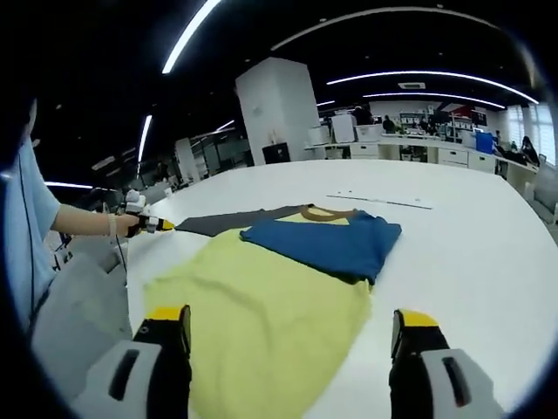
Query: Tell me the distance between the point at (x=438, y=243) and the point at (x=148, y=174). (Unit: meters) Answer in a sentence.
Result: The distance of the point at (x=438, y=243) from the point at (x=148, y=174) is about 6.248 meters.
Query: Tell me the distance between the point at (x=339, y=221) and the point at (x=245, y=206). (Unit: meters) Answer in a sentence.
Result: The distance of the point at (x=339, y=221) from the point at (x=245, y=206) is about 0.340 meters.
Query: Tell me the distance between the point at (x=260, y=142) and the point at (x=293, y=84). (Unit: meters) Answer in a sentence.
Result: The distance of the point at (x=260, y=142) from the point at (x=293, y=84) is about 1.226 meters.
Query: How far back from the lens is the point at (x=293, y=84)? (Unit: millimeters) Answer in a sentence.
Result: The camera is separated from the point at (x=293, y=84) by 2496 millimeters.
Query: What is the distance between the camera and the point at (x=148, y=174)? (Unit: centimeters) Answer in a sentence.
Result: The depth of the point at (x=148, y=174) is 428.1 centimeters.
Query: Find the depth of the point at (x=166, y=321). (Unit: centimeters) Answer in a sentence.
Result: Relative to the camera, the point at (x=166, y=321) sits at a depth of 7.2 centimeters.
